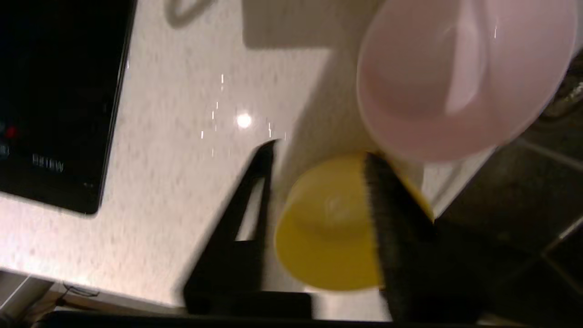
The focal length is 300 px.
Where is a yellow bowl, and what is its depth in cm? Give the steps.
Position in the image: (328, 228)
Opposite edges: (317, 166), (333, 290)
Size in the image = √((333 − 317)² + (290 − 166)²) = 125 px
True size ≈ 10.6 cm
Distance from the camera = focal length × true size ÷ size in the image = 300 × 10.6 ÷ 125 = 25.4 cm
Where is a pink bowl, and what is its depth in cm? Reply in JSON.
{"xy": [455, 77], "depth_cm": 23.4}
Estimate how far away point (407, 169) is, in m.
0.27
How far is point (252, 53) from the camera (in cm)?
21.4
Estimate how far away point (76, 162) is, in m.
0.24
